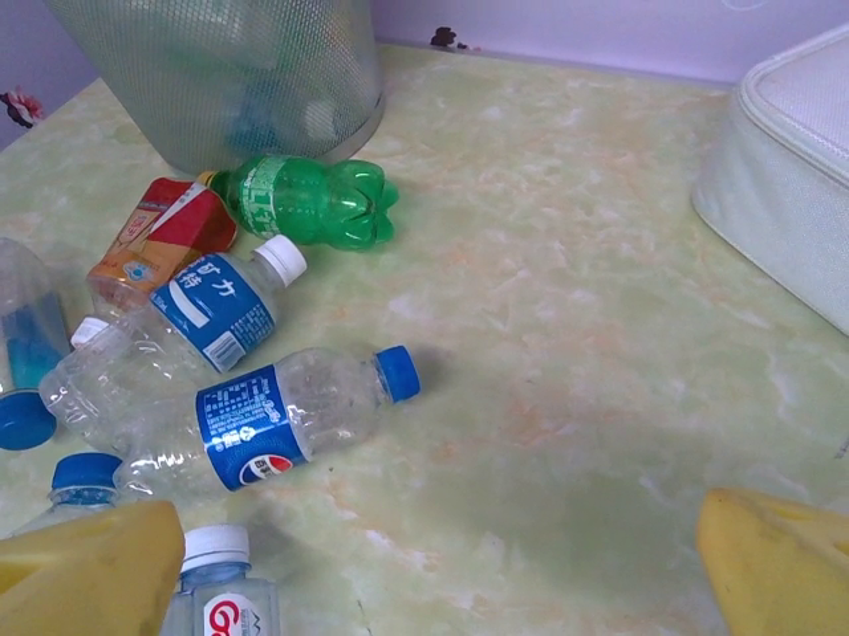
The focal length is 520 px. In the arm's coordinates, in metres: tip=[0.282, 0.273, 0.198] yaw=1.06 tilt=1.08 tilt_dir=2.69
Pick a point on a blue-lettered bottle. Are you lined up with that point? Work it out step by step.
Blue-lettered bottle: at (214, 314)
Spot straight below the gripper: (485, 630)
Gap right in the picture ≈ -0.140 m
Gap up in the picture ≈ 0.154 m
Picture right, in the arm's axes = (cos(yaw), sin(yaw)) = (cos(1.06), sin(1.06)) = (0.489, 0.872)
Picture up, in the arm's axes = (-sin(yaw), cos(yaw)) = (-0.872, 0.489)
Move = gap right × picture right + gap up × picture up = -0.140 × (0.489, 0.872) + 0.154 × (-0.872, 0.489) = (-0.203, -0.047) m
Goal = tip + move = (0.282, 0.273) + (-0.203, -0.047) = (0.079, 0.226) m
Distance to move = √((-0.203)² + (-0.047)²) = 0.208 m
Lined up (within 0.02 m)? 0.208 ≥ 0.02, so no
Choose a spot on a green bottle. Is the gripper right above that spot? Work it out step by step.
Green bottle: at (301, 199)
Spot straight below the gripper: (485, 630)
Gap right in the picture ≈ -0.100 m
Gap up in the picture ≈ 0.246 m
Picture right, in the arm's axes = (cos(yaw), sin(yaw)) = (cos(1.06), sin(1.06)) = (0.489, 0.872)
Picture up, in the arm's axes = (-sin(yaw), cos(yaw)) = (-0.872, 0.489)
Move = gap right × picture right + gap up × picture up = -0.100 × (0.489, 0.872) + 0.246 × (-0.872, 0.489) = (-0.263, 0.033) m
Goal = tip + move = (0.282, 0.273) + (-0.263, 0.033) = (0.019, 0.306) m
Distance to move = √((-0.263)² + 0.033²) = 0.265 m
Lined up (within 0.02 m)? 0.265 ≥ 0.02, so no
